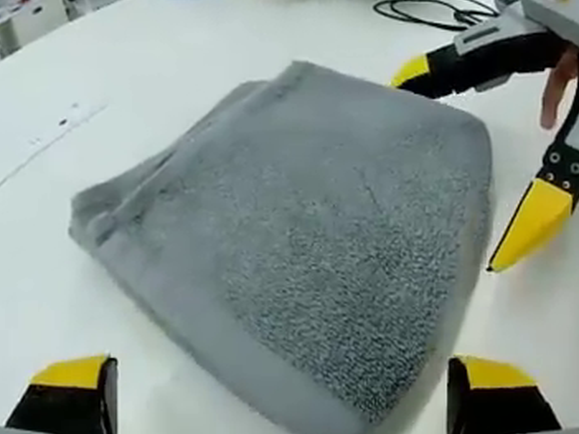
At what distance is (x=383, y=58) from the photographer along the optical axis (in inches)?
13.63

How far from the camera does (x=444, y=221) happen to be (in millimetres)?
143

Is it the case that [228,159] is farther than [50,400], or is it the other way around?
[228,159]

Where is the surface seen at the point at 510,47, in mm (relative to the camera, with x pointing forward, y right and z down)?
(171, 141, -107)

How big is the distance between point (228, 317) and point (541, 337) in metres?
0.153

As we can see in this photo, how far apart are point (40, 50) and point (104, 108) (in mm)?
473

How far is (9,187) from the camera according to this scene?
0.236m

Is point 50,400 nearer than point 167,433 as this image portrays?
Yes

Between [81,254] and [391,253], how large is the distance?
17.6 centimetres

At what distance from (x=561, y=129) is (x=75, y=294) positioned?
0.272 metres

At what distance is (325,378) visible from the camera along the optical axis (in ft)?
0.334

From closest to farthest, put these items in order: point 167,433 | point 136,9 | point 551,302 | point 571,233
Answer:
point 167,433, point 551,302, point 571,233, point 136,9

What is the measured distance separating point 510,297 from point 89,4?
2.755m

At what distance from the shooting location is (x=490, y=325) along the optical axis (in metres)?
0.146

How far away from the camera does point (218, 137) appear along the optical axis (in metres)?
0.185

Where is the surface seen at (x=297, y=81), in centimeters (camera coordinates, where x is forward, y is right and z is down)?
(21.8, 0.5, -8.9)

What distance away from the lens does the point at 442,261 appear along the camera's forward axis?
0.430 ft

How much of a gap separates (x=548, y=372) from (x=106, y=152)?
33.0 cm

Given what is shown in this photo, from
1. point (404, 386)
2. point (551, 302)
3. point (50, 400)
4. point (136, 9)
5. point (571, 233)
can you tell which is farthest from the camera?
point (136, 9)

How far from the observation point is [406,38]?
1.292 ft

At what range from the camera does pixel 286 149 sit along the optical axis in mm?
177

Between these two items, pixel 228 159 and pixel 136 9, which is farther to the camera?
pixel 136 9

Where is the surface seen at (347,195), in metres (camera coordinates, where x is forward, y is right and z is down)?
(0.153, 0.025, -0.009)
